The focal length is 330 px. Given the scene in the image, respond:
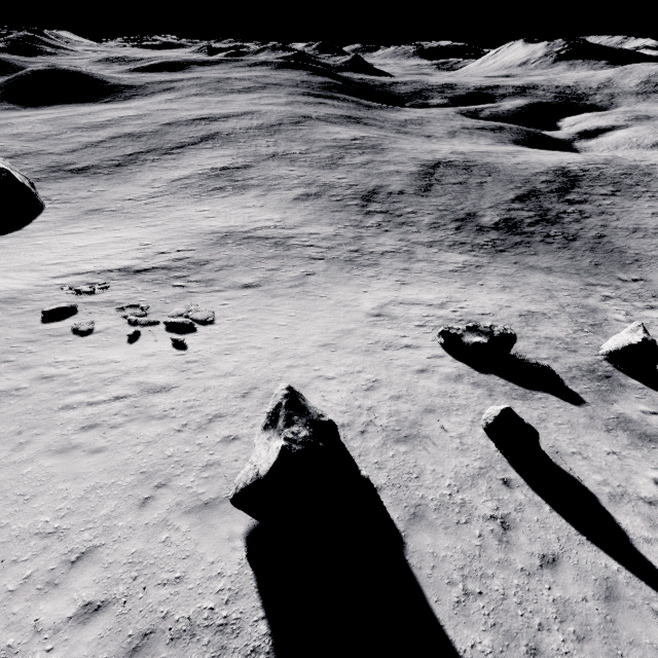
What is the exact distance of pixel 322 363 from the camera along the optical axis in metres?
13.4

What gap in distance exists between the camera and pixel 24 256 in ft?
75.5

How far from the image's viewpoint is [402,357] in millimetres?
14680

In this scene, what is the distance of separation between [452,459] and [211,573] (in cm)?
679

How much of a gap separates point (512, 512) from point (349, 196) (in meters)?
37.2

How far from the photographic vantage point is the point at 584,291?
26.5 meters

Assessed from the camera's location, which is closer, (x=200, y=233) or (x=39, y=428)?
(x=39, y=428)

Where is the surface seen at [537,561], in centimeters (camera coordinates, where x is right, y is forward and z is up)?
(461, 728, -515)

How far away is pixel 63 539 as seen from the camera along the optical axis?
22.1 feet

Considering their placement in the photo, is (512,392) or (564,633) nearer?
(564,633)

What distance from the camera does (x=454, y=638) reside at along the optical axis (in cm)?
598

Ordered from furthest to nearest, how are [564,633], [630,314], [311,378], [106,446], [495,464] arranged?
[630,314] → [311,378] → [495,464] → [106,446] → [564,633]

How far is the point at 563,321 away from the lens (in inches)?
831

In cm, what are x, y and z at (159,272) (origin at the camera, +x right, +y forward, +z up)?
(-1080, 2102, 358)

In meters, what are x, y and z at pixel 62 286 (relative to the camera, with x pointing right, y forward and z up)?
(-14.91, 18.39, 2.39)

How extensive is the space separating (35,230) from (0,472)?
1286 inches

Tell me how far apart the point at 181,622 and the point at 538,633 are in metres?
6.56

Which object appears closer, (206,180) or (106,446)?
(106,446)

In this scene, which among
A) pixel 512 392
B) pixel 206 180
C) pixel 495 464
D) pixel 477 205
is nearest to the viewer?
pixel 495 464

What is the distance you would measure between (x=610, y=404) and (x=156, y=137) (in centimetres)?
7981

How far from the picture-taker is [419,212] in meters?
37.0

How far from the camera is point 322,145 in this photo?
57.8 meters

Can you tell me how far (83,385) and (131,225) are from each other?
991 inches
